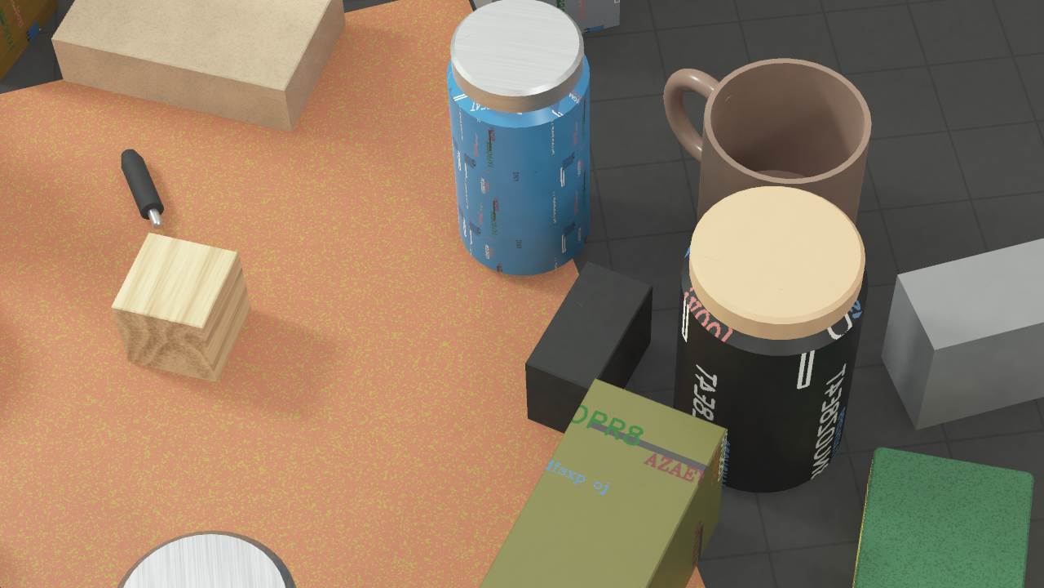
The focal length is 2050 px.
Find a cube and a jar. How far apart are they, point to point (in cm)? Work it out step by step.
Cube: pixel (182, 307), depth ≈ 95.6 cm
Jar: pixel (520, 135), depth ≈ 92.8 cm
Difference across the image ≈ 17.6 cm
Depth difference = 95.6 - 92.8 = 2.8 cm
Distance = √(difference across the image² + depth difference²) = √(17.6² + 2.8²) = 17.8 cm
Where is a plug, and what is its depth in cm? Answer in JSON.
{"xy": [142, 187], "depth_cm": 104.4}
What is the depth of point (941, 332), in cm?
91.4
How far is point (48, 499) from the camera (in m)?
0.950
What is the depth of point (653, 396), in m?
0.976
